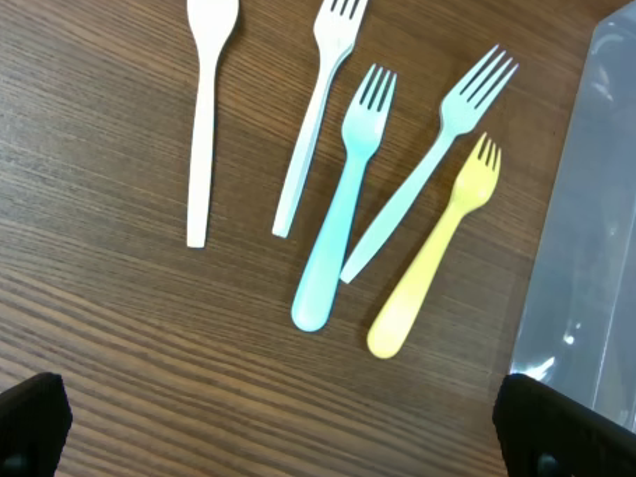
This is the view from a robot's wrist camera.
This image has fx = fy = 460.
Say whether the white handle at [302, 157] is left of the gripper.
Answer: No
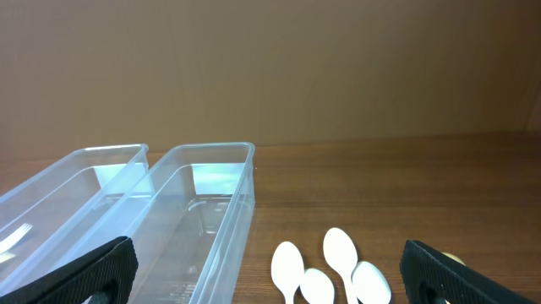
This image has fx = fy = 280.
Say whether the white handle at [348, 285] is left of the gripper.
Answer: No
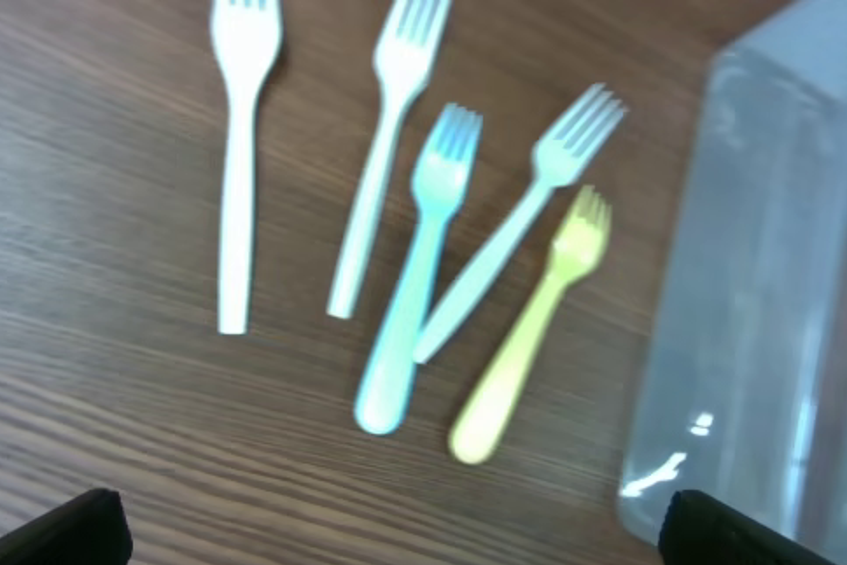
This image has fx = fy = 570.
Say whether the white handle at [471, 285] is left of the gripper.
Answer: No
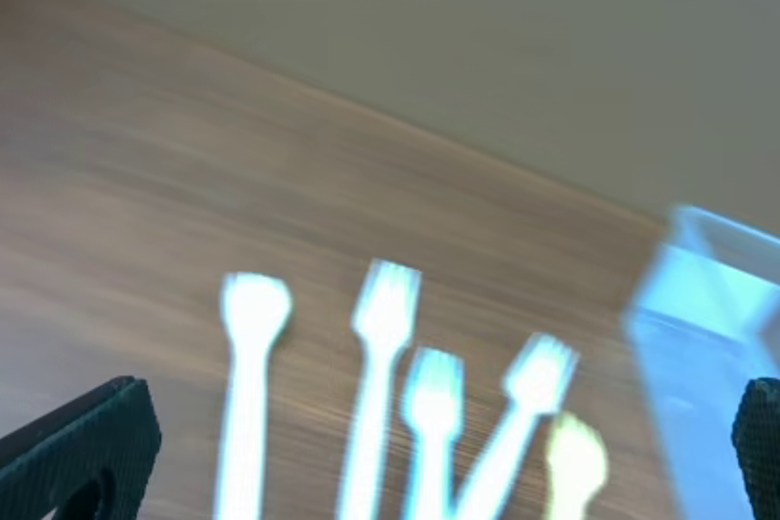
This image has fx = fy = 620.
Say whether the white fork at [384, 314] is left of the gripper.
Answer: Yes
